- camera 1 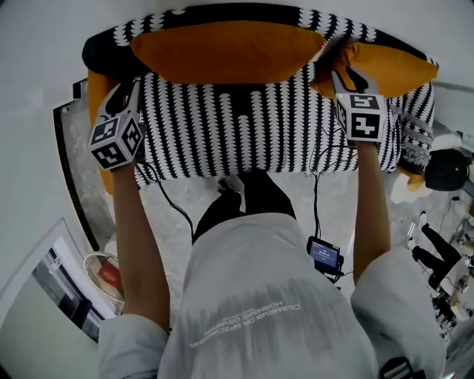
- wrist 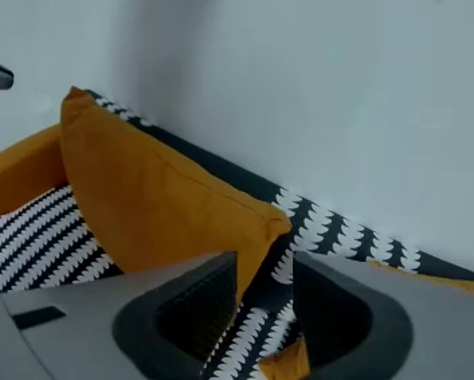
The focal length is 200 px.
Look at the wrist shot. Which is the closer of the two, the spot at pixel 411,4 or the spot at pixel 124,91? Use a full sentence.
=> The spot at pixel 411,4 and the spot at pixel 124,91 differ in depth, and the closer of them is the spot at pixel 411,4.
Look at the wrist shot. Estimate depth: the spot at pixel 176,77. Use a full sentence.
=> In camera coordinates, the spot at pixel 176,77 has a depth of 35.0 centimetres.
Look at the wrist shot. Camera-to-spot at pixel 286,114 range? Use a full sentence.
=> The distance from the camera to the spot at pixel 286,114 is 28.5 centimetres.
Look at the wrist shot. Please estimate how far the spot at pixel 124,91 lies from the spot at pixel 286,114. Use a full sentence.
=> The distance of the spot at pixel 124,91 from the spot at pixel 286,114 is about 42.7 centimetres.
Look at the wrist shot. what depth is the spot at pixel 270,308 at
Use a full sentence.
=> From the lens, the spot at pixel 270,308 is about 44.3 centimetres away.
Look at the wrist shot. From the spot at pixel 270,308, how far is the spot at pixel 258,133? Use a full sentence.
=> The real-world distance between the spot at pixel 270,308 and the spot at pixel 258,133 is approximately 38.8 centimetres.
